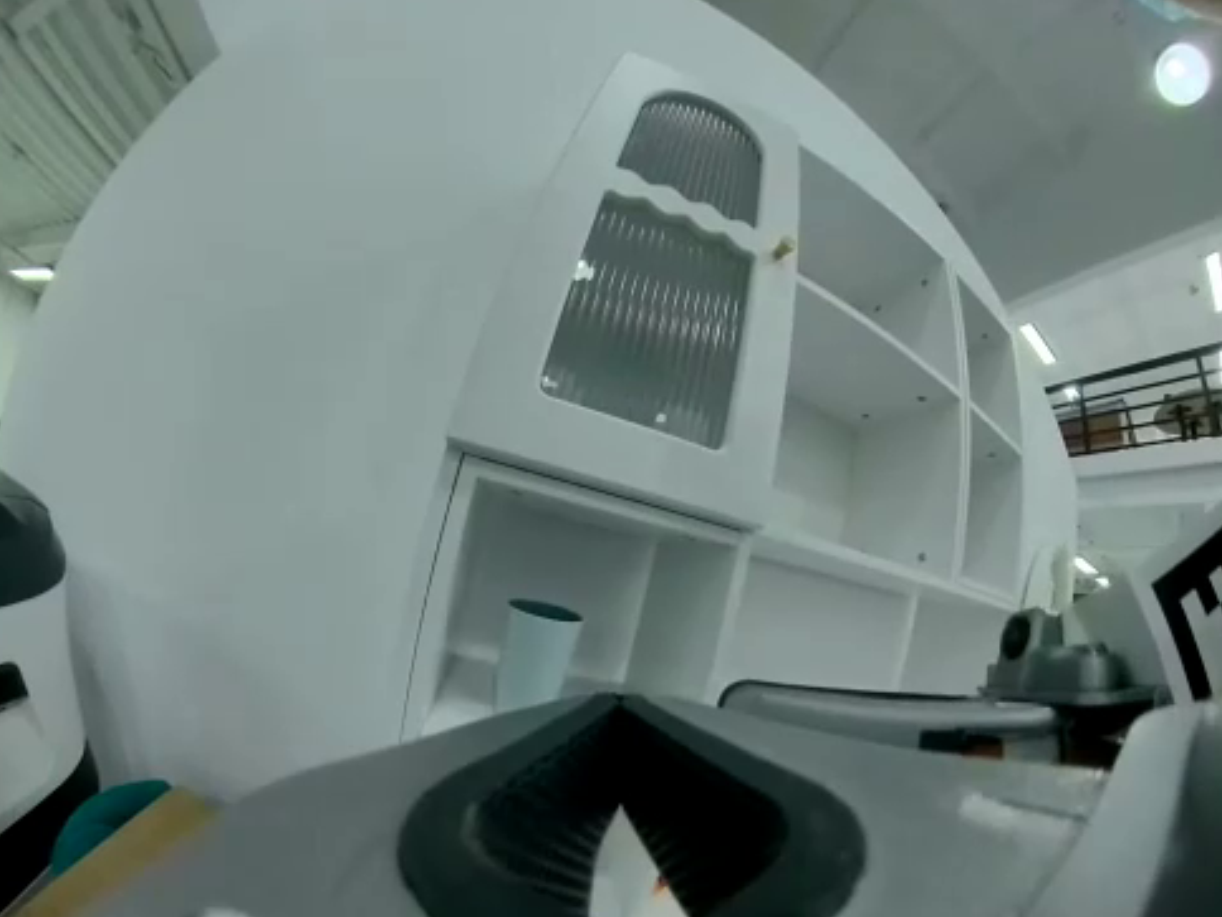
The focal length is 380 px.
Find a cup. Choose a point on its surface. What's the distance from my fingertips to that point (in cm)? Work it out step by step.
Where the fingertips would meet: at (637, 680), depth: about 11.0 cm
Cup: at (539, 645), depth: about 32.6 cm
Forward = object depth - fingertip depth = 32.6 - 11.0 = 21.6 cm
Right of the fingertips: about -7.3 cm
Down from the fingertips: about 7.2 cm
Total distance = sqrt(forward^2 + right^2 + down^2) = sqrt(21.6^2 + (-7.3)^2 + 7.2^2) = 23.9 cm
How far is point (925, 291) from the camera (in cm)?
56.0
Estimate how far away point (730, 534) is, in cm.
35.3
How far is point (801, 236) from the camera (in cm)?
59.4
